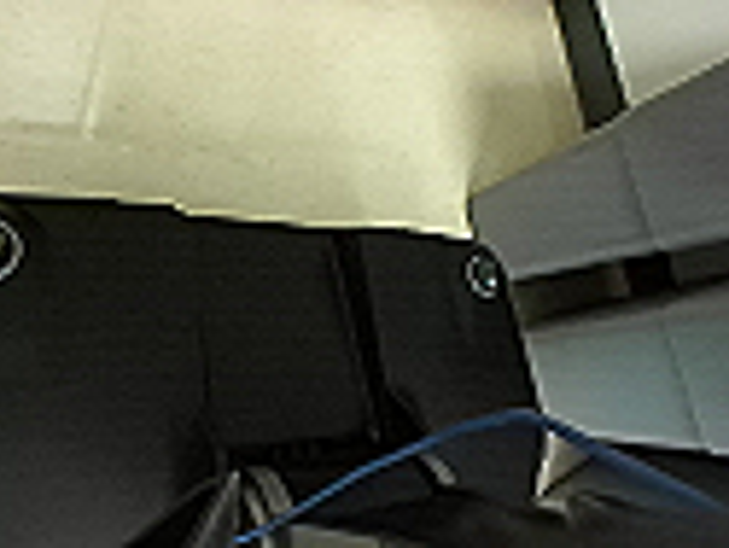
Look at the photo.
The surface at x=562, y=160 lies at roughly 100 centimeters from the camera.
The estimated depth of the surface at x=393, y=376 from the camera is 57 centimeters.
The surface at x=26, y=201 lies at roughly 43 centimeters from the camera.
Depth-wise, the surface at x=399, y=96 exceeds the surface at x=26, y=486 by 75 centimeters.
The distance between the lens and the surface at x=259, y=43 is 96 centimeters.
The distance of the surface at x=562, y=160 from the surface at x=259, y=43 is about 59 centimeters.
The distance from the camera to the surface at x=504, y=300 is 71 centimeters.
